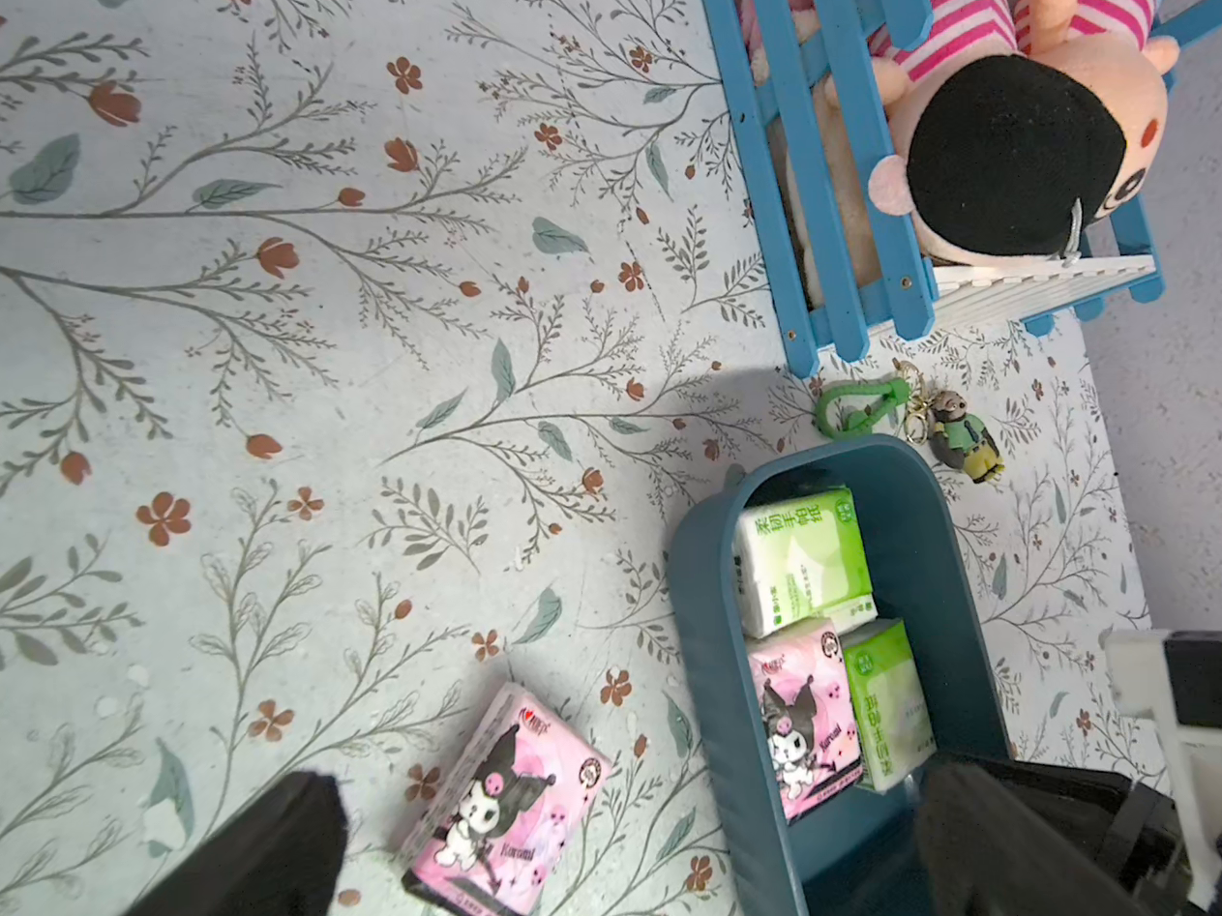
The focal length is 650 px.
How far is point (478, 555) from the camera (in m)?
0.296
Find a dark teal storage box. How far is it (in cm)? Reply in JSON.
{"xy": [826, 874], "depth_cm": 35.7}
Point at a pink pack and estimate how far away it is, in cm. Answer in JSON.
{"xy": [485, 846], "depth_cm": 24.7}
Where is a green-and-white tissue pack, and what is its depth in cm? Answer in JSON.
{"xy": [801, 569], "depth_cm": 30.9}
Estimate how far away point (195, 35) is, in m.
0.274
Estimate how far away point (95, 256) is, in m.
0.243
